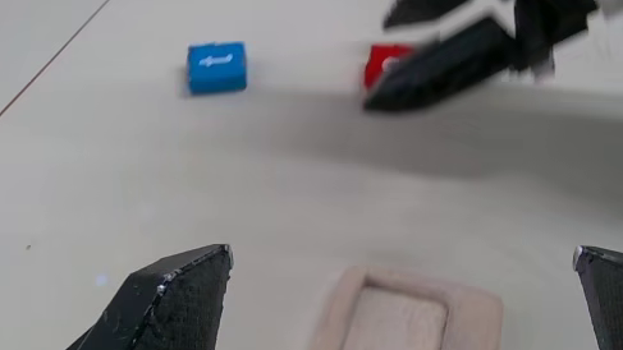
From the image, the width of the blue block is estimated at 2.9 cm.
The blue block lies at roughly 25.9 cm from the camera.
